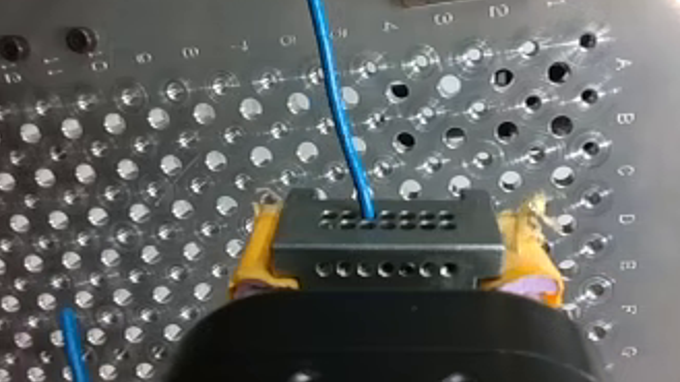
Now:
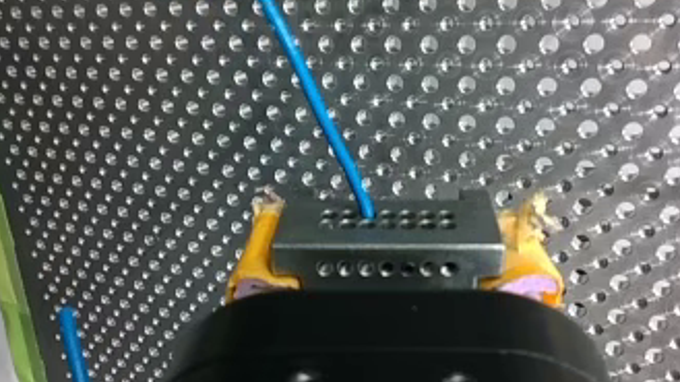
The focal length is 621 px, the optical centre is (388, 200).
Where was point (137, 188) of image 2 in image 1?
out of view
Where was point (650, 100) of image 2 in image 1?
[52, 272]
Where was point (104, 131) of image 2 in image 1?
out of view
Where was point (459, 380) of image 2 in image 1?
on the gripper
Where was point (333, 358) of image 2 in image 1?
on the gripper
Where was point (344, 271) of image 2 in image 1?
moved
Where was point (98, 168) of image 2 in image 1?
out of view
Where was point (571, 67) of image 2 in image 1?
out of view
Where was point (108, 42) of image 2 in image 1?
out of view
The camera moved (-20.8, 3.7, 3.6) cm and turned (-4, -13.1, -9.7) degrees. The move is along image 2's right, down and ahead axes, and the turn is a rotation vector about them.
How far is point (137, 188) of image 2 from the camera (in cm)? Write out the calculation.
In image 1: out of view, so can't triangulate
Depth by eye ≈ 44.3 cm
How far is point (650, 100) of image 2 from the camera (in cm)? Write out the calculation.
In image 1: (52, 272)
Lens distortion: small
With the camera's turn undone = (52, 272) rotated by (4, 13.1, 9.7) degrees = (215, 183)
Shift in x = 215 − 650 = -435 px
Pixels from centre = 215 − 388 = -173 px
Depth = (focal length × move right − pixels from centre × move ahead) ÷ shift = (621 × (-20.8) − (-173) × 3.6) ÷ (-435) = (-12916.8 − (-622.8)) ÷ (-435) = -12294 ÷ (-435) = 28.3 cm
